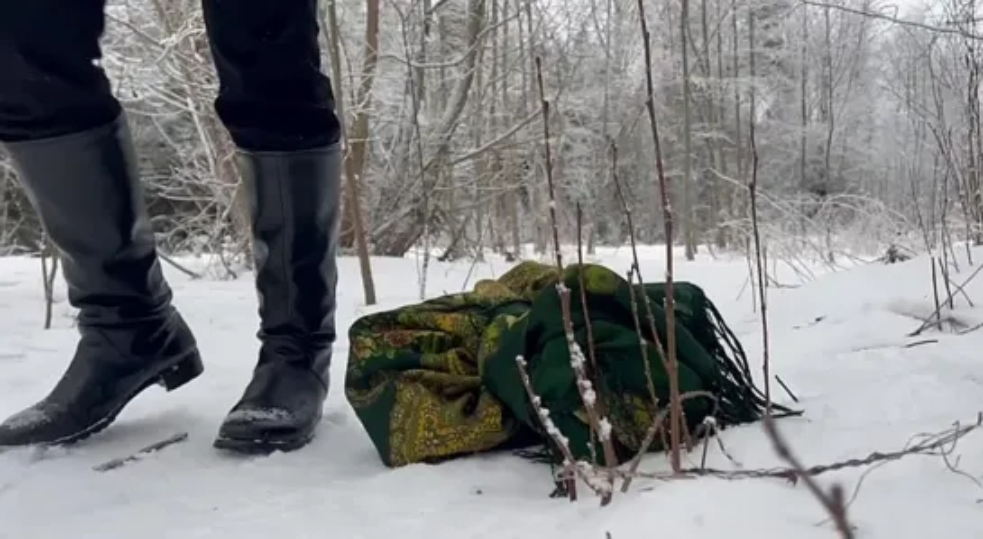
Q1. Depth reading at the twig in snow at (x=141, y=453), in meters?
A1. 1.65 m

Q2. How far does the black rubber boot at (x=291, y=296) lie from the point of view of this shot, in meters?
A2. 1.75 m

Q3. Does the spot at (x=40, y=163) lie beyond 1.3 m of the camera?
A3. yes

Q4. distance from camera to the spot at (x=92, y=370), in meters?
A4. 1.70 m

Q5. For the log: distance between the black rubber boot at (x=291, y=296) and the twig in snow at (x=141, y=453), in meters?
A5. 0.27 m

